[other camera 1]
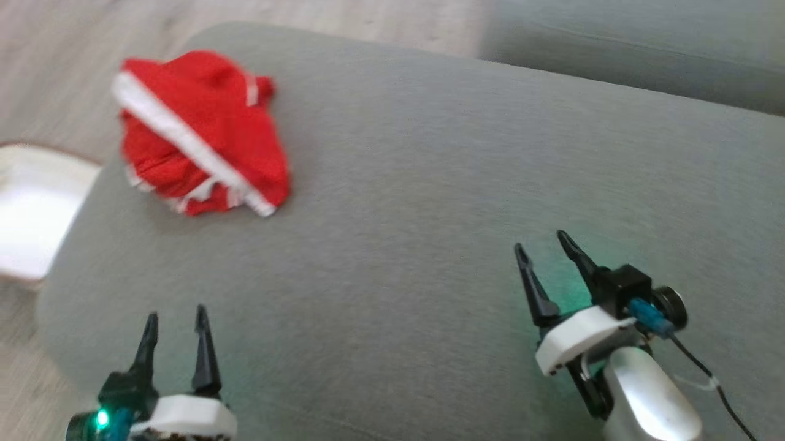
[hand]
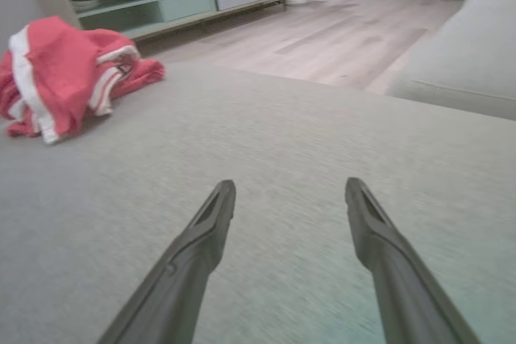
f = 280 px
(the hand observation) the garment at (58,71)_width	181 millimeters.
